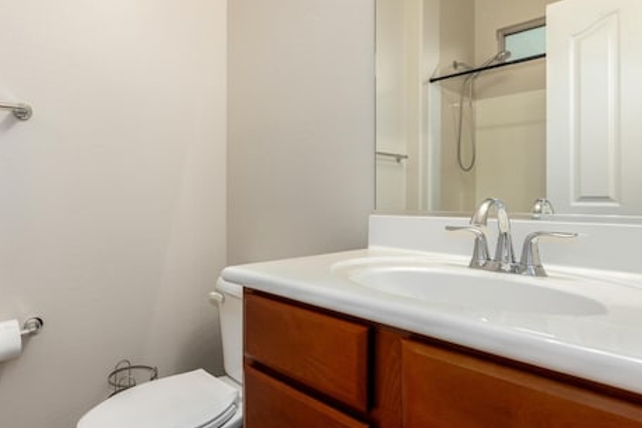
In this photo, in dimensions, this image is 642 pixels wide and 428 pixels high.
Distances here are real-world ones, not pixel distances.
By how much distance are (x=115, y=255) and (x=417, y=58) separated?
4.00 feet

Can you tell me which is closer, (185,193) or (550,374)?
(550,374)

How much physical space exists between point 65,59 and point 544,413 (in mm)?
1522

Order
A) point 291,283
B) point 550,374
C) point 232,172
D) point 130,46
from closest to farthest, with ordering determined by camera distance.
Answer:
point 550,374 → point 291,283 → point 130,46 → point 232,172

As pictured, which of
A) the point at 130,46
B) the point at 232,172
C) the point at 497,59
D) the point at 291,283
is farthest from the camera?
the point at 232,172

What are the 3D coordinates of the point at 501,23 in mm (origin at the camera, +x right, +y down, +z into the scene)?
(451, -489, 1069)

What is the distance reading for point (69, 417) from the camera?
4.40 ft

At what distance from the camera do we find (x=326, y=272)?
0.86 metres

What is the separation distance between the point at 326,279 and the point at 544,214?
0.57 m

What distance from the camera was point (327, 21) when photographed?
4.48 ft

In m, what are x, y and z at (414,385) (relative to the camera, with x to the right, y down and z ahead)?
(0.12, 0.23, 0.61)

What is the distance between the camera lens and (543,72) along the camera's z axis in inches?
40.0

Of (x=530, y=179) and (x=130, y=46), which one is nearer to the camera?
(x=530, y=179)

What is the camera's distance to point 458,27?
1.14m

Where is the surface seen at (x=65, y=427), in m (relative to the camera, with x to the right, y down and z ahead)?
(-0.87, 0.72, 1.33)

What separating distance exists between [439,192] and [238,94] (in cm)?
96

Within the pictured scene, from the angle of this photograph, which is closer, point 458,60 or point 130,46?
point 458,60

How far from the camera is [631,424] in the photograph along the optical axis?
1.48 feet

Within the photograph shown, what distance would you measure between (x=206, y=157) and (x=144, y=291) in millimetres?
600

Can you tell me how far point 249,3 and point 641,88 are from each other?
52.8 inches

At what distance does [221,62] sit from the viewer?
1726mm

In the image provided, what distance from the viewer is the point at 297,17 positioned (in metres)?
1.45

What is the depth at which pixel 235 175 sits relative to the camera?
67.9 inches
